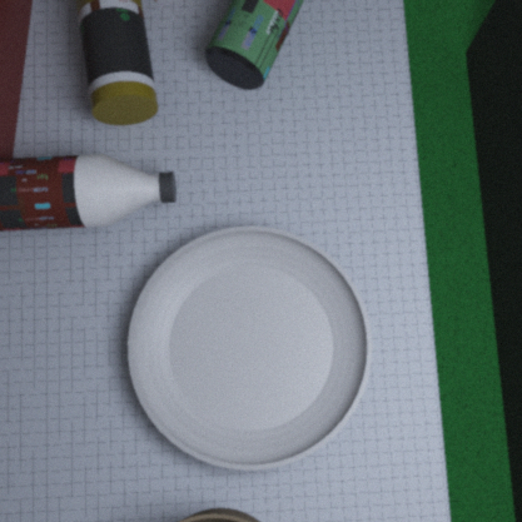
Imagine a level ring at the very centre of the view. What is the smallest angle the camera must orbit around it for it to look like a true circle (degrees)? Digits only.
12
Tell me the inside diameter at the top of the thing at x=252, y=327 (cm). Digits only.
22.3
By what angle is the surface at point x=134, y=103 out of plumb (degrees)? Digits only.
0
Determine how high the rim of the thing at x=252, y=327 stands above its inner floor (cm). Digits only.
2.5
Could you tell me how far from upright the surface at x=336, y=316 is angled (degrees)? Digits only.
69
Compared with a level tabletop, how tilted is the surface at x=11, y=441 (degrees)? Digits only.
0
